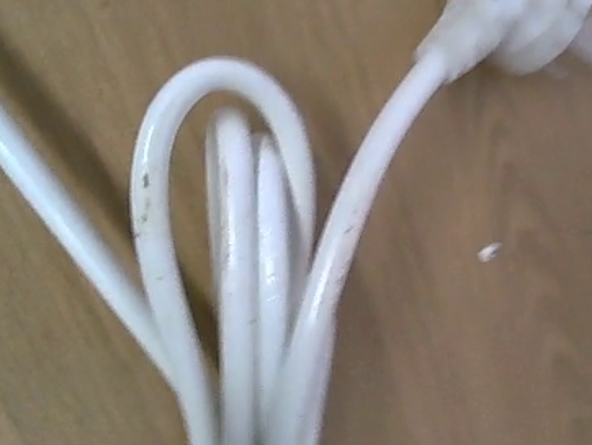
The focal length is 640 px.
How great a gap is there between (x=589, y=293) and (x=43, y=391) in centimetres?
16.7

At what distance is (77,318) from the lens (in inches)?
6.41

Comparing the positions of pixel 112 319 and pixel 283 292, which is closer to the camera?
pixel 283 292

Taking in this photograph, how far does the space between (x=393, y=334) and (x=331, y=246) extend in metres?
0.06

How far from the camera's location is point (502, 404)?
0.657ft

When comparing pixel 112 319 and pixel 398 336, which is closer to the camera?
pixel 112 319

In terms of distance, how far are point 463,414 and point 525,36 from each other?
115 mm

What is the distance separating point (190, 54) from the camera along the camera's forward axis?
163 millimetres

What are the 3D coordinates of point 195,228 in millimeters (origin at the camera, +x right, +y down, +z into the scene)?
(-25, 2, 168)

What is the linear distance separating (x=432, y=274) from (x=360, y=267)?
0.02 meters

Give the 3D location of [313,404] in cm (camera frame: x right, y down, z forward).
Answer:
(0.4, 4.0, 14.0)

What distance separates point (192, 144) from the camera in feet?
0.54

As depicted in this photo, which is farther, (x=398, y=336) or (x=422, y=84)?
(x=398, y=336)

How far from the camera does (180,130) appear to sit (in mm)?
164

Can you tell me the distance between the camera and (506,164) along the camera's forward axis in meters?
0.19

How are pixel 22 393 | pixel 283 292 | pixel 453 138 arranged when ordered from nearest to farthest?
pixel 283 292 → pixel 22 393 → pixel 453 138

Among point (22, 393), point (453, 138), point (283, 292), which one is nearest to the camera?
point (283, 292)

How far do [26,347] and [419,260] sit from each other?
0.344 feet

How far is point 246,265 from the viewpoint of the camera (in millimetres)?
138

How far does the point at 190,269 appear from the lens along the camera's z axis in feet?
0.55

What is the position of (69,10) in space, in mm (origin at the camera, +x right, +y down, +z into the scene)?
(-50, -47, 155)

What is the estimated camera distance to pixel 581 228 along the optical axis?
0.20m

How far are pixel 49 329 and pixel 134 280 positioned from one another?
0.074 ft
